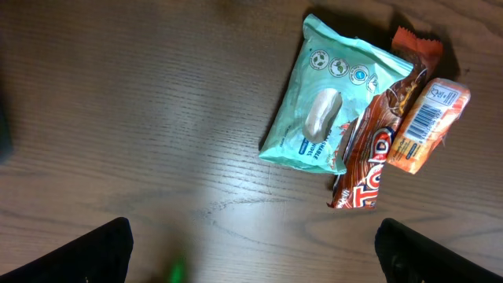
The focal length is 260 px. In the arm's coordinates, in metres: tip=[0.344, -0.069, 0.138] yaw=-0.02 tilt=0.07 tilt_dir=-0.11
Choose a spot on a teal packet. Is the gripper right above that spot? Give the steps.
Teal packet: pixel (344, 71)
Going straight down, the gripper lands at: (241, 105)
Gap right in the picture ≈ 0.072 m
Gap up in the picture ≈ 0.038 m
Picture right, in the arm's axes = (cos(yaw), sin(yaw)) = (cos(-0.02), sin(-0.02)) = (1.000, -0.020)
Picture up, in the arm's axes = (-sin(yaw), cos(yaw)) = (0.020, 1.000)
Move = gap right × picture right + gap up × picture up = 0.072 × (1.000, -0.020) + 0.038 × (0.020, 1.000) = (0.073, 0.037) m
Goal = tip + move = (0.344, -0.069) + (0.073, 0.037) = (0.417, -0.032) m
Length of the move = √(0.073² + 0.037²) = 0.082 m
Lined up (within 0.02 m)? 0.082 ≥ 0.02, so no
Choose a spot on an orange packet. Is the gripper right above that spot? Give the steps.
Orange packet: pixel (441, 103)
Going straight down, the gripper lands at: (241, 105)
Gap right in the picture ≈ 0.157 m
Gap up in the picture ≈ 0.013 m
Picture right, in the arm's axes = (cos(yaw), sin(yaw)) = (cos(-0.02), sin(-0.02)) = (1.000, -0.020)
Picture up, in the arm's axes = (-sin(yaw), cos(yaw)) = (0.020, 1.000)
Move = gap right × picture right + gap up × picture up = 0.157 × (1.000, -0.020) + 0.013 × (0.020, 1.000) = (0.157, 0.010) m
Goal = tip + move = (0.344, -0.069) + (0.157, 0.010) = (0.501, -0.059) m
Length of the move = √(0.157² + 0.010²) = 0.157 m
Lined up (within 0.02 m)? 0.157 ≥ 0.02, so no
